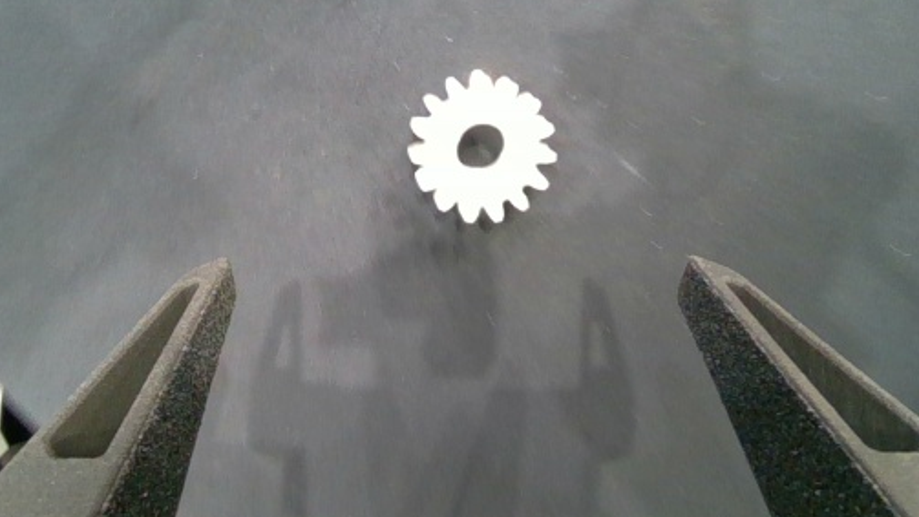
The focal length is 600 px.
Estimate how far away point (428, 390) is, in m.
0.203
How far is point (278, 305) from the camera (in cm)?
20.3
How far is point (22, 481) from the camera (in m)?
0.073
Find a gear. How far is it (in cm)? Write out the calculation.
Pixel: (481, 150)
Opposite edges: (435, 197), (528, 95)
Apparent size = sqrt((528 - 435)^2 + (197 - 95)^2) = 138 px
Physical size ≈ 3.9 cm
Distance = focal length * physical size / apparent size = 600 * 3.9 / 138 = 17.0 cm
